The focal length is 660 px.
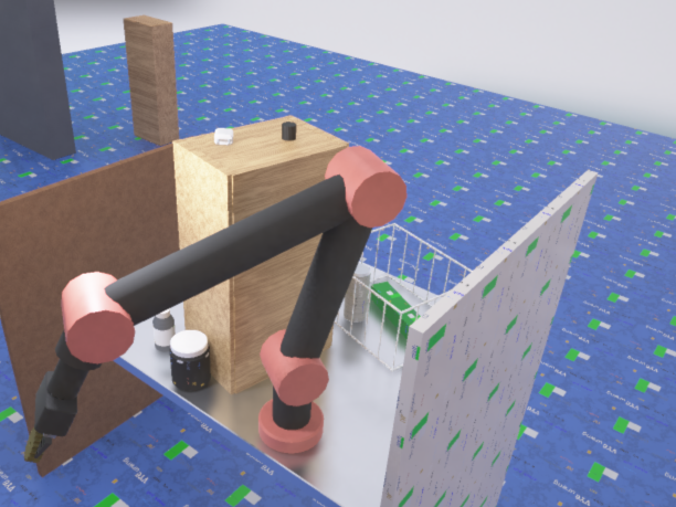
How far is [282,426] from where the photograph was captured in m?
1.17

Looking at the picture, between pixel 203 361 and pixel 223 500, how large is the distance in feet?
2.82

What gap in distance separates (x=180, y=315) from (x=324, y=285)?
57.4 cm

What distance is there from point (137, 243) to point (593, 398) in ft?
5.64

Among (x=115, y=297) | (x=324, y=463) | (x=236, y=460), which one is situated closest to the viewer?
(x=115, y=297)

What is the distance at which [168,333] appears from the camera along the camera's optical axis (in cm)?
136.2

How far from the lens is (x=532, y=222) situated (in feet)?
3.61

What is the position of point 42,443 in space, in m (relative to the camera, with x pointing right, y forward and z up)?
(-0.438, 0.959, -0.281)

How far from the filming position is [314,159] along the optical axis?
3.788ft

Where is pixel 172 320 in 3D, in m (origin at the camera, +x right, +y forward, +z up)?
(-0.346, 1.364, -0.141)

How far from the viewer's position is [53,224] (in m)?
1.67

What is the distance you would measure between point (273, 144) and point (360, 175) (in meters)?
0.28

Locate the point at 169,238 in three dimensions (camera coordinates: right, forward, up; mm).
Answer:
(-525, 2034, 48)

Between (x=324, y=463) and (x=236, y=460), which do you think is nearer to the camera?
(x=324, y=463)

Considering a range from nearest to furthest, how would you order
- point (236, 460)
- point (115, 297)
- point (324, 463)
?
point (115, 297) < point (324, 463) < point (236, 460)

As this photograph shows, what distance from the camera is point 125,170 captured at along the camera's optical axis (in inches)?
70.81

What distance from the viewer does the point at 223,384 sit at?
4.265 ft

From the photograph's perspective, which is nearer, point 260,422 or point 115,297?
point 115,297

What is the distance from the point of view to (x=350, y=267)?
103.6 cm

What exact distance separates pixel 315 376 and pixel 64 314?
16.22 inches

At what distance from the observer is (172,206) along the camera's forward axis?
2.00m

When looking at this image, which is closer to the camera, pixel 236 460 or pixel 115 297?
pixel 115 297

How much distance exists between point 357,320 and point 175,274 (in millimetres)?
659
